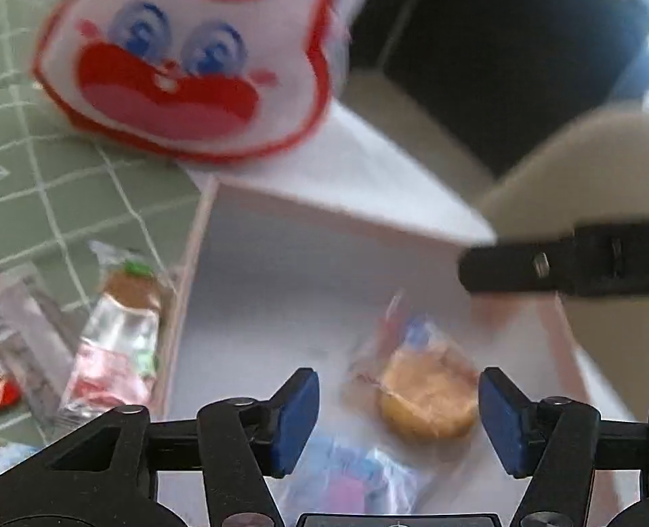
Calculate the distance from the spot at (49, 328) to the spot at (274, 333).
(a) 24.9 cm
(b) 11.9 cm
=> b
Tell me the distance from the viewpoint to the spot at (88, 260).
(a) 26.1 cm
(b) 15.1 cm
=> a
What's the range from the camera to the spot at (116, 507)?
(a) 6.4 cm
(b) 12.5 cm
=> a
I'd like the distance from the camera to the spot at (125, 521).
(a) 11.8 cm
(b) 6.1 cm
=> b
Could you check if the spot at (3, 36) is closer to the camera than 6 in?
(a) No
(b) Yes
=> a
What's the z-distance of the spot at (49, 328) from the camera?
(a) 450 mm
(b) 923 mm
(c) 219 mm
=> c
